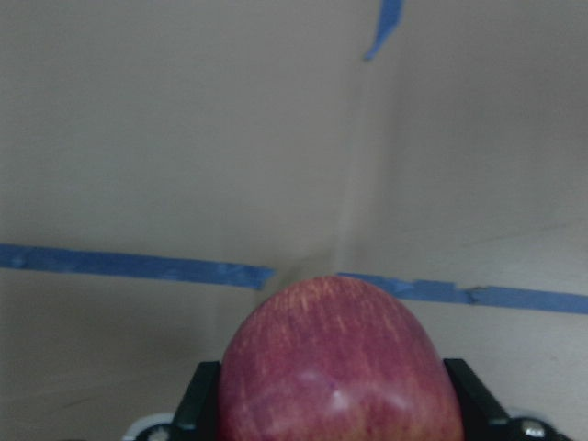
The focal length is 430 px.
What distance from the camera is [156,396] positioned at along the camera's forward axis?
18.8 cm

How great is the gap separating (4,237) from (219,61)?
0.373 feet

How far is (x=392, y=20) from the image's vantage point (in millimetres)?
185

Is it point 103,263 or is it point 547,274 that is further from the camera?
point 547,274

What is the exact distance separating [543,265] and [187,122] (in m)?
0.18

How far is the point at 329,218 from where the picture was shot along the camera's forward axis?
0.624 feet

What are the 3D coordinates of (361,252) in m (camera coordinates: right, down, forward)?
(0.030, 0.014, 0.194)

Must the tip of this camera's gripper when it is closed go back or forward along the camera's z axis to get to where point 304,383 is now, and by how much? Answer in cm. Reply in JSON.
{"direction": "back", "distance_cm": 4.4}

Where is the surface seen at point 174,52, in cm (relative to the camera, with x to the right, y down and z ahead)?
(-5.0, -6.9, 17.4)

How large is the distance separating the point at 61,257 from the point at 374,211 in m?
0.14

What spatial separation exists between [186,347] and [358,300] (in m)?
0.09

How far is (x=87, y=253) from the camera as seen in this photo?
178 millimetres

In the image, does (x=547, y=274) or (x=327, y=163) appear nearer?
(x=327, y=163)

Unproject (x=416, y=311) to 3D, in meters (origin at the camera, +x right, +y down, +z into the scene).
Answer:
(0.057, 0.042, 0.201)

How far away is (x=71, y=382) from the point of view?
0.18 meters

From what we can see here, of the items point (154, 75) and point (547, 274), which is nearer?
point (154, 75)

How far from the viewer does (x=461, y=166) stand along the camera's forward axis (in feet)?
0.64

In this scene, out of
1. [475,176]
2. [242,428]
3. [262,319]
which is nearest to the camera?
[242,428]

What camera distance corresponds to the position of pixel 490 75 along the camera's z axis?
19.4 cm

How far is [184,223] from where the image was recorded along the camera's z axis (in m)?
0.18

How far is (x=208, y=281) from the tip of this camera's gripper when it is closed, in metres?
0.07

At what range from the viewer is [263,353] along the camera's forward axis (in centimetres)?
12.7

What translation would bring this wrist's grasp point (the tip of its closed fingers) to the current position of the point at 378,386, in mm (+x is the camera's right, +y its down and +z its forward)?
(10, -13, -44)

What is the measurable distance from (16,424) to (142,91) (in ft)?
0.50

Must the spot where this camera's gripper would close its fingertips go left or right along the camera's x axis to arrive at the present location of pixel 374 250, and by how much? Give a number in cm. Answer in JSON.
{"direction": "right", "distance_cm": 2.3}

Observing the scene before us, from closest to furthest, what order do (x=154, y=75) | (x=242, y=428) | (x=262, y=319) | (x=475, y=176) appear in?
(x=242, y=428) < (x=262, y=319) < (x=154, y=75) < (x=475, y=176)

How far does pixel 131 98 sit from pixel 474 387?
6.42 inches
